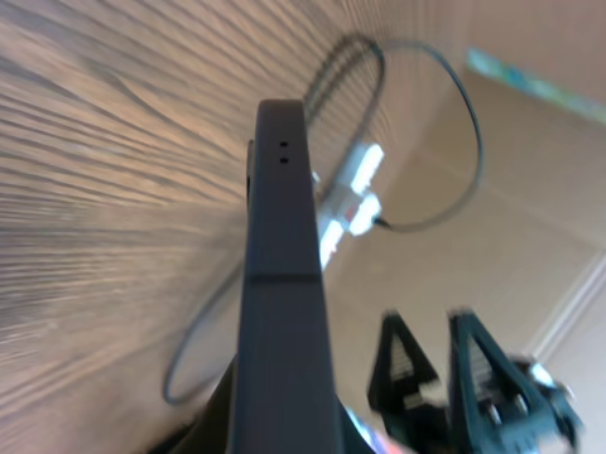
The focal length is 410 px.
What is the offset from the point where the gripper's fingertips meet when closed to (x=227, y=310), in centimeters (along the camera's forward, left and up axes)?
(34.2, 7.5, -5.6)

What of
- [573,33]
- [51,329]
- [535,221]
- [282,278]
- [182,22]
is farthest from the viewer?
[535,221]

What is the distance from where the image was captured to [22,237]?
0.166 metres

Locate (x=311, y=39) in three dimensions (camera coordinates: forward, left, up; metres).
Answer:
(0.285, -0.005, 0.130)

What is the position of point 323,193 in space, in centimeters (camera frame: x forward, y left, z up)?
(50.7, -2.5, 4.1)

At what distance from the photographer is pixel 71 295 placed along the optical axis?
21.1 centimetres

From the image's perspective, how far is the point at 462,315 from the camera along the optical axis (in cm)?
27.9

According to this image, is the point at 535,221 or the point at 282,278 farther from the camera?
the point at 535,221

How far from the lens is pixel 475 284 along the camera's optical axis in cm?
90.8

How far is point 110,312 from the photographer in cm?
25.0

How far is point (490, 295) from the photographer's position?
0.898 meters

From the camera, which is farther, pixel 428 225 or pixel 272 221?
pixel 428 225

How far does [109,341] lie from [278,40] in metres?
0.223

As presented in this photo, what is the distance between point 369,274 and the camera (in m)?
0.976

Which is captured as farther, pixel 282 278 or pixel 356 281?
pixel 356 281

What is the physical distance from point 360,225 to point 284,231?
1.484 feet

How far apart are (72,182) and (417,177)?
33.81 inches

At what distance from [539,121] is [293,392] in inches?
38.98

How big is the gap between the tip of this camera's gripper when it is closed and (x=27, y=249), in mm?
139

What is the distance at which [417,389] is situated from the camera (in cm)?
36.7

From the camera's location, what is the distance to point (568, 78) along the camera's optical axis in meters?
0.773

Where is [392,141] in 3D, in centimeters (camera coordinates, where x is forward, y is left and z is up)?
(68.8, -14.6, 14.1)

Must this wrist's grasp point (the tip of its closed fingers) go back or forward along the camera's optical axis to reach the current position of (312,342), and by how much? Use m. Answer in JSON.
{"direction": "back", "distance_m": 0.027}

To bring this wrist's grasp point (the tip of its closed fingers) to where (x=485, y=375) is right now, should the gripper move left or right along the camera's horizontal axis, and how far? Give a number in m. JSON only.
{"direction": "right", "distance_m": 0.127}

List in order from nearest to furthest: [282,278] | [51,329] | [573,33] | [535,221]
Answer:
[282,278] < [51,329] < [573,33] < [535,221]

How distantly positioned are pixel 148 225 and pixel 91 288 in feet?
0.154

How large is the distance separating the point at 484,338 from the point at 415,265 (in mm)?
682
